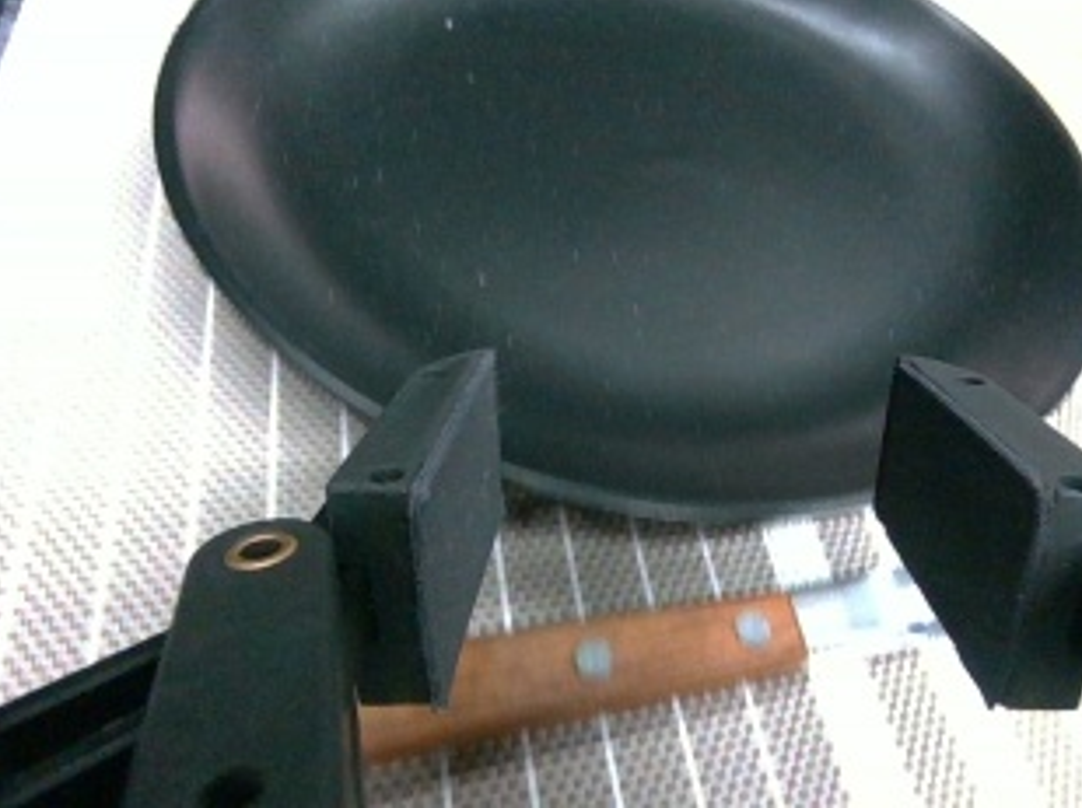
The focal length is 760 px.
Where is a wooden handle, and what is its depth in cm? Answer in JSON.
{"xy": [681, 652], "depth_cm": 12.1}
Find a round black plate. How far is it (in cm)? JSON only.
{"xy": [709, 187], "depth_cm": 19.1}
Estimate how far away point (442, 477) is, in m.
0.08
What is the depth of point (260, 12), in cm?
17.8
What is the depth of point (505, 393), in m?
0.14
